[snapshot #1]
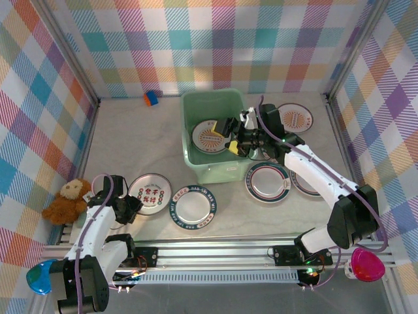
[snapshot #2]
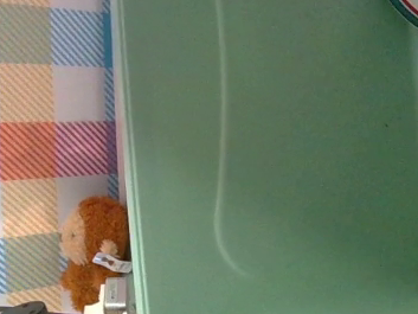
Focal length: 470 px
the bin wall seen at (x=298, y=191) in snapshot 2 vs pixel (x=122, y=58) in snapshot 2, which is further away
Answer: the bin wall seen at (x=298, y=191) in snapshot 2
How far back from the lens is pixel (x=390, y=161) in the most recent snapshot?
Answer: 29.8 centimetres
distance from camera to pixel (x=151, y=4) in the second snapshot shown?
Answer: 22.6 centimetres
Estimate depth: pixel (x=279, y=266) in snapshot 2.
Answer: 25.0 centimetres
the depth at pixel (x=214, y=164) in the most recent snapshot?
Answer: 23.6 centimetres
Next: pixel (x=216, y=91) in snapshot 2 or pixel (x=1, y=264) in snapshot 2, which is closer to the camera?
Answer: pixel (x=216, y=91) in snapshot 2
